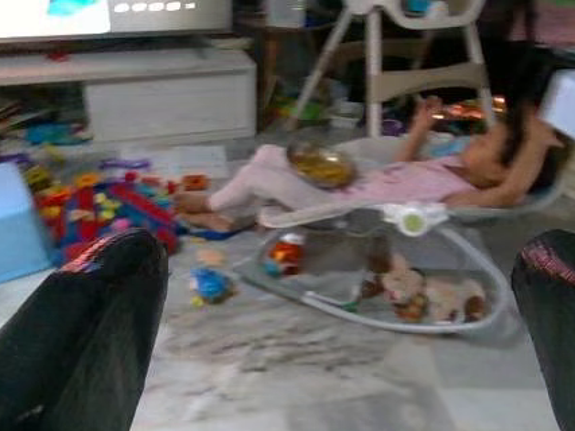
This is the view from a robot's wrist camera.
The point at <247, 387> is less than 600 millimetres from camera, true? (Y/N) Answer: N
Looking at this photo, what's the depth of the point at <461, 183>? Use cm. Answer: 120.9 centimetres
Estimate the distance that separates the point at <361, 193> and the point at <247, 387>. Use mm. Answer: 495 millimetres
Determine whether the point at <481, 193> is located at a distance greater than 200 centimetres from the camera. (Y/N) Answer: N
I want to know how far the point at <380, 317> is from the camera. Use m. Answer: 1.267 metres
